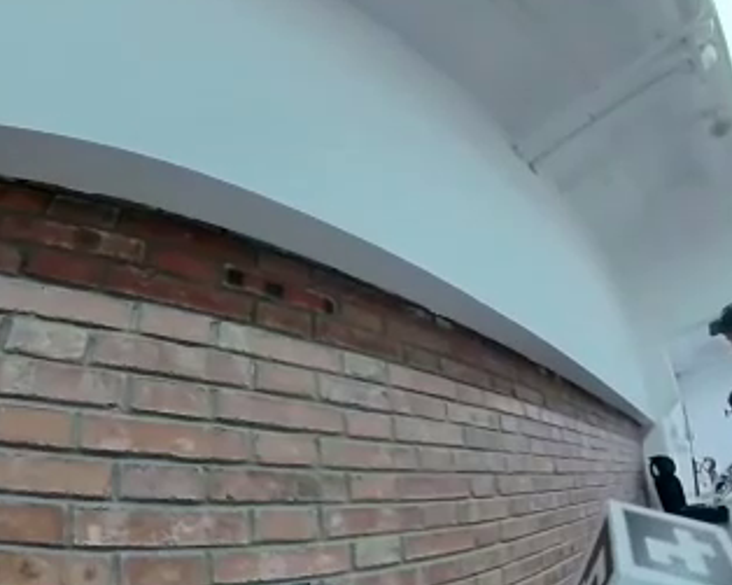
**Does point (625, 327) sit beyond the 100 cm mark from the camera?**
Yes.

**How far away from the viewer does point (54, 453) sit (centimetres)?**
Roughly 29.7 cm.

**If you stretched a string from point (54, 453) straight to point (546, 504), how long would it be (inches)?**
Roughly 51.3 in.

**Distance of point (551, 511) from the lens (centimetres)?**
Roughly 97.9 cm.

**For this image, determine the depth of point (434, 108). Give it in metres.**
Roughly 1.476 m.

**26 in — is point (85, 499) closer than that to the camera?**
Yes.

